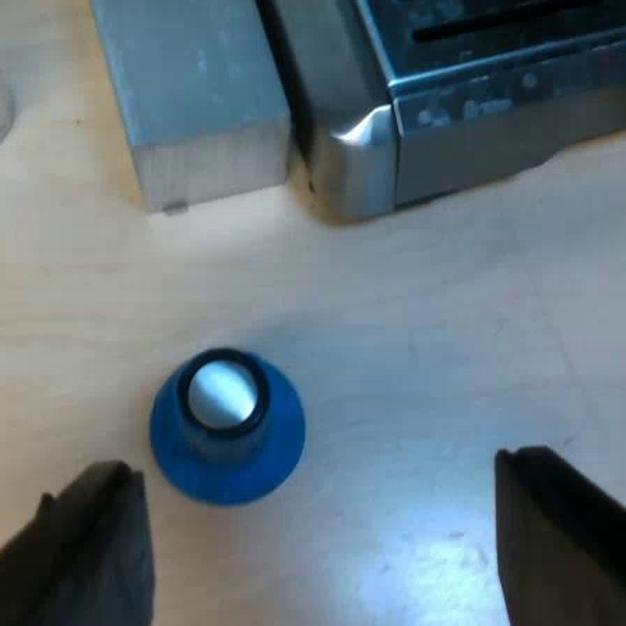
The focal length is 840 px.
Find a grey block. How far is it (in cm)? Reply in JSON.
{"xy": [192, 77], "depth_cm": 26.2}
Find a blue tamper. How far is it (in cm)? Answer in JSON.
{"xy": [225, 426], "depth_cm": 21.5}
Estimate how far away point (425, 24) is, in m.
0.27
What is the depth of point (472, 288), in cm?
30.5
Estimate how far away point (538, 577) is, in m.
0.11
